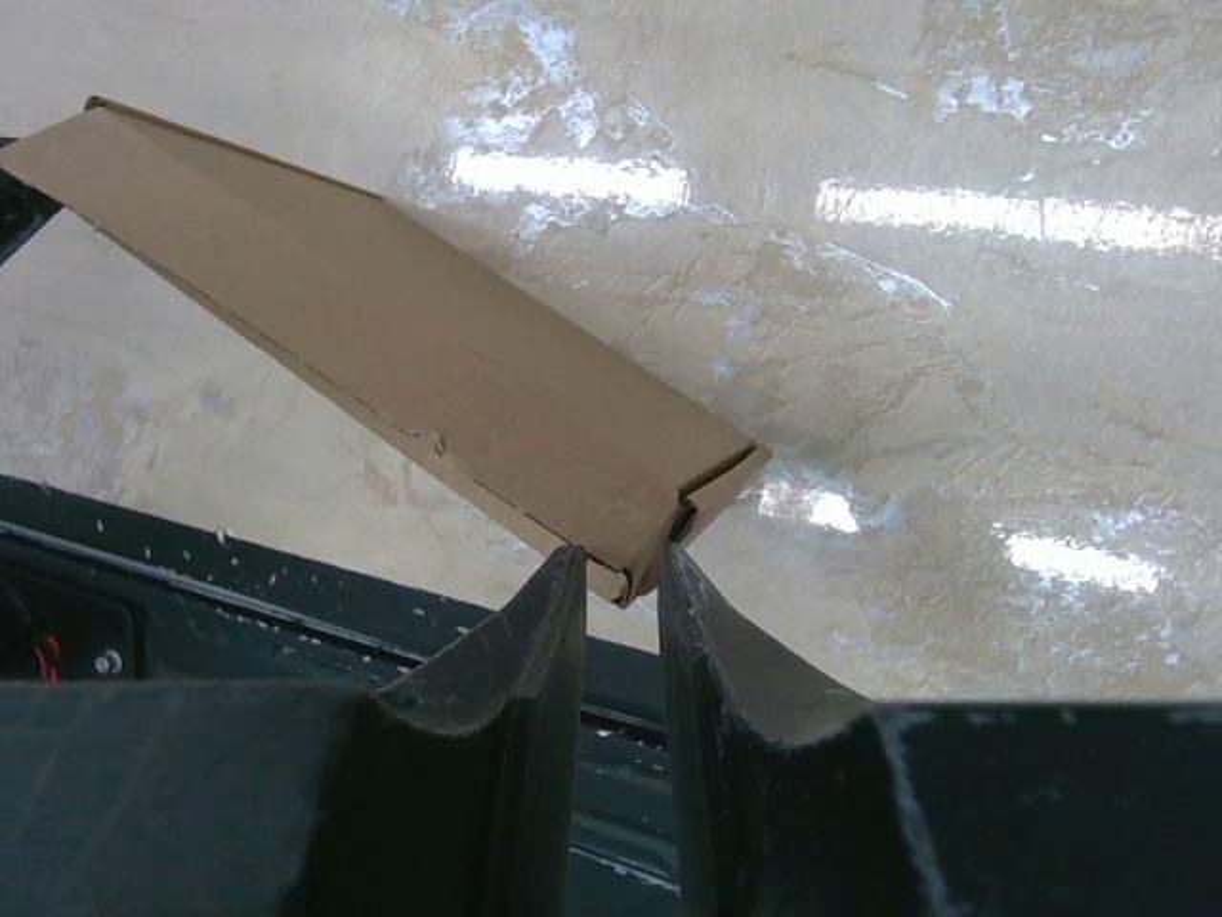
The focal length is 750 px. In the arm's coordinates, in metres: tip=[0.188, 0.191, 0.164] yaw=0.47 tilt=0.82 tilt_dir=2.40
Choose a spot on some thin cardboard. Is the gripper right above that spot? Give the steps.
Thin cardboard: pixel (575, 447)
Going straight down, the gripper lands at: (649, 541)
Offset right in the picture ≈ -0.021 m
Offset up in the picture ≈ 0.018 m
Picture right, in the arm's axes = (cos(yaw), sin(yaw)) = (cos(0.47), sin(0.47)) = (0.892, 0.453)
Picture up, in the arm's axes = (-sin(yaw), cos(yaw)) = (-0.453, 0.892)
Move = offset right · picture right + offset up · picture up = -0.021 · (0.892, 0.453) + 0.018 · (-0.453, 0.892) = (-0.027, 0.007) m
New position = tip + move = (0.188, 0.191) + (-0.027, 0.007) = (0.161, 0.198) m
Length of the move = √((-0.027)² + 0.007²) = 0.028 m
Lined up (within 0.02 m)? 0.028 ≥ 0.02, so no
